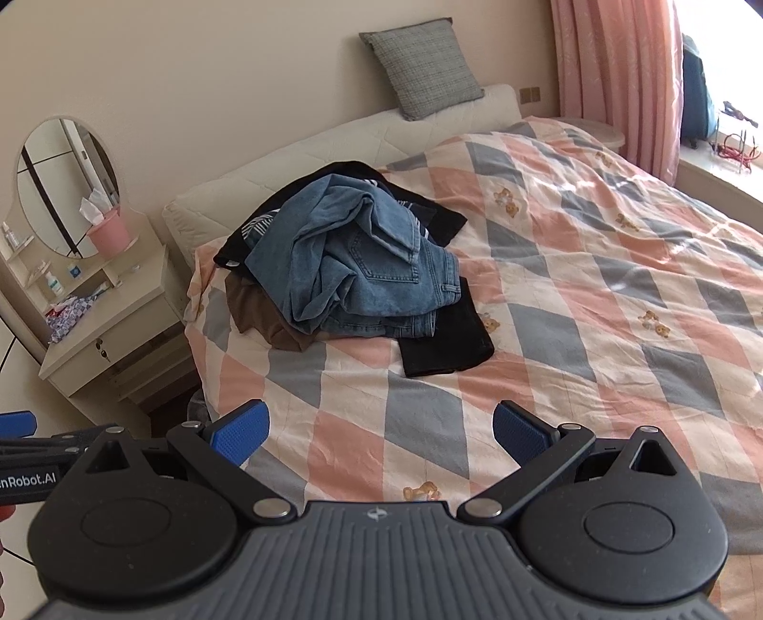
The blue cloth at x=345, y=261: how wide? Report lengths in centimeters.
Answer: 38.9 centimeters
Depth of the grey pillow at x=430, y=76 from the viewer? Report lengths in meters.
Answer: 1.034 meters
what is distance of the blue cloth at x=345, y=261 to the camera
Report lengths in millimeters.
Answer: 632 millimeters
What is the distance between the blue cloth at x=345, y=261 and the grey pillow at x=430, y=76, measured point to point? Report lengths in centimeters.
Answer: 90.2 centimeters
